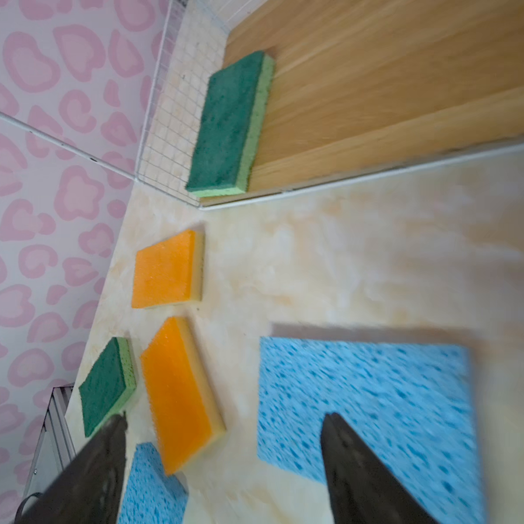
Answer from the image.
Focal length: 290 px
Prompt: In the image, which vertical direction moves the gripper toward the green sponge seen at column 240, row 84?
Response: up

Prompt: i need to know: does the blue sponge seen at column 397, row 388 go farther from the camera or closer to the camera when it's moved to the green sponge seen at column 240, row 84?
Response: farther

Prompt: Please indicate whether the blue sponge seen at column 397, row 388 is to the left or right of the robot's gripper in the image.
Response: right

Prompt: which way does the blue sponge seen at column 397, row 388 need to move to get to the green sponge seen at column 240, row 84? left or right?
Response: left

Prompt: Down or up in the picture: which way must the green sponge seen at column 240, row 84 go to end up at the blue sponge seen at column 397, row 388?
Response: down

